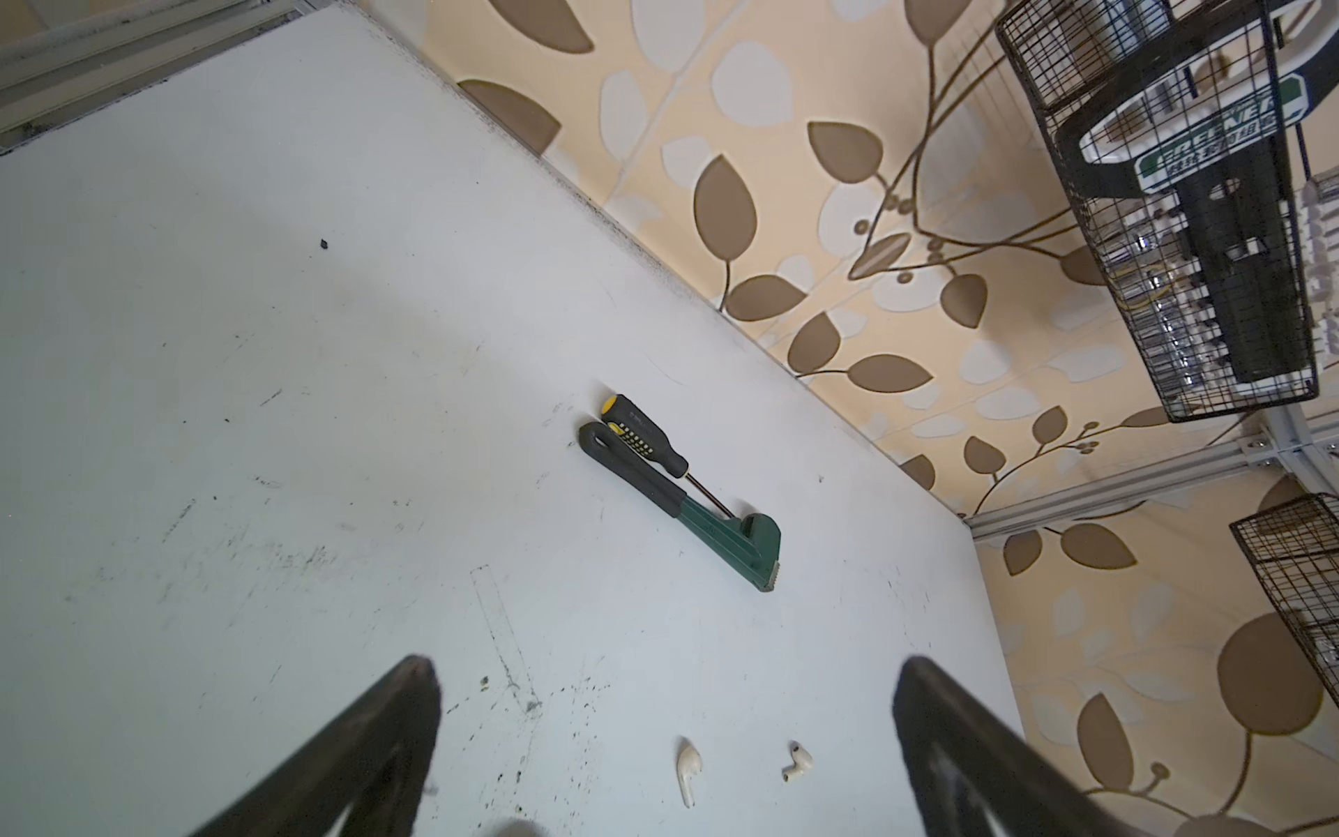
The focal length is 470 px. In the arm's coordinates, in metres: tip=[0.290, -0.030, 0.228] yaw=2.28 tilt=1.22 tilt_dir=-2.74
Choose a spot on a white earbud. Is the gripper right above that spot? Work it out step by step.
White earbud: pixel (802, 757)
Going straight down, the gripper lands at: (383, 741)
Offset right in the picture ≈ 0.312 m
Offset up in the picture ≈ 0.003 m
Picture right, in the arm's axes = (cos(yaw), sin(yaw)) = (cos(2.28), sin(2.28)) = (-0.651, 0.759)
Picture up, in the arm's axes = (-sin(yaw), cos(yaw)) = (-0.759, -0.651)
Move = offset right · picture right + offset up · picture up = 0.312 · (-0.651, 0.759) + 0.003 · (-0.759, -0.651) = (-0.205, 0.235) m
New position = tip + move = (0.290, -0.030) + (-0.205, 0.235) = (0.085, 0.205) m
Length of the move = √((-0.205)² + 0.235²) = 0.312 m
Lined up (within 0.02 m)? 0.312 ≥ 0.02, so no
